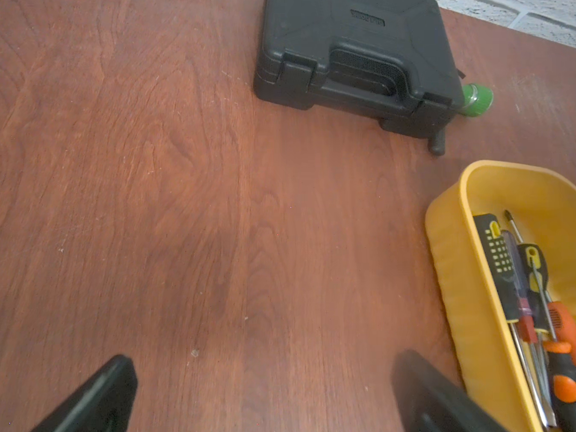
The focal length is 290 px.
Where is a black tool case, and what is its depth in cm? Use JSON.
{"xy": [355, 48], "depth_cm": 30.9}
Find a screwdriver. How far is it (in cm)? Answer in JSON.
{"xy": [574, 410], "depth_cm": 24.3}
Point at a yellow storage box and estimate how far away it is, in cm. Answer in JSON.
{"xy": [557, 218], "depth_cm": 30.9}
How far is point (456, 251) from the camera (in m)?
0.26
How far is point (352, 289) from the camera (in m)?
0.27
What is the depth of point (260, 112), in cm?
32.4
